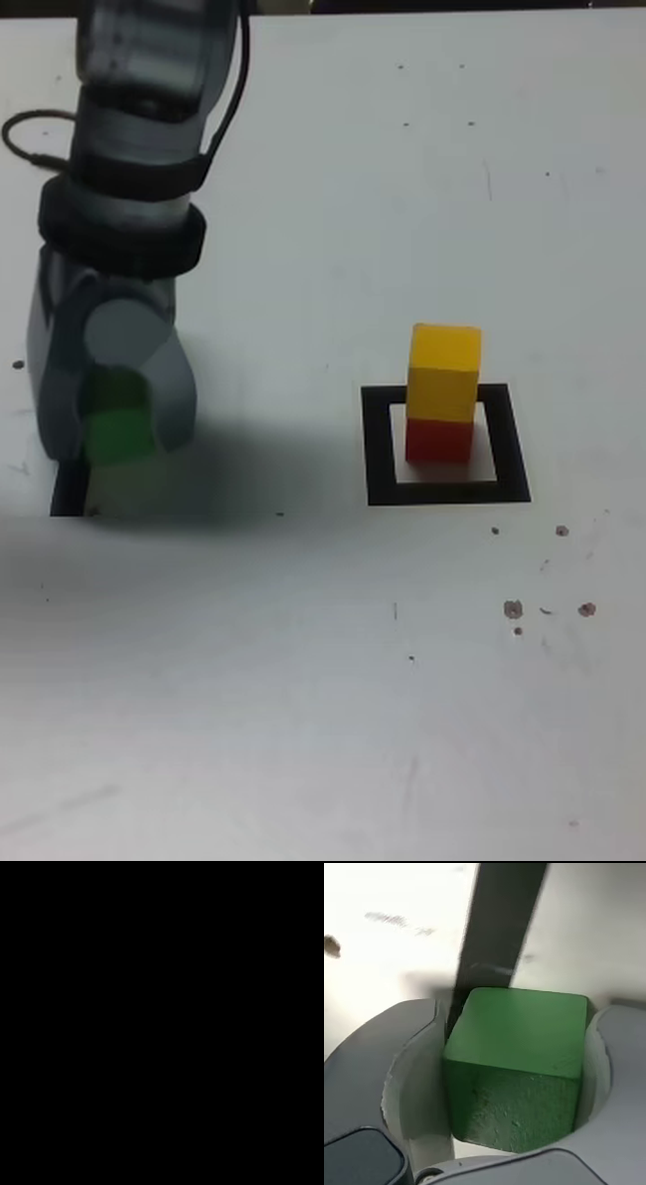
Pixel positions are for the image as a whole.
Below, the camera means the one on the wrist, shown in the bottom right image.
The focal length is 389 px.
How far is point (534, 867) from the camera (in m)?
0.110
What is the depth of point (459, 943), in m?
0.134
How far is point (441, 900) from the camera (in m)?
0.126
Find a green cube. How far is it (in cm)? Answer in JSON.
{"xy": [519, 1069], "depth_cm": 10.5}
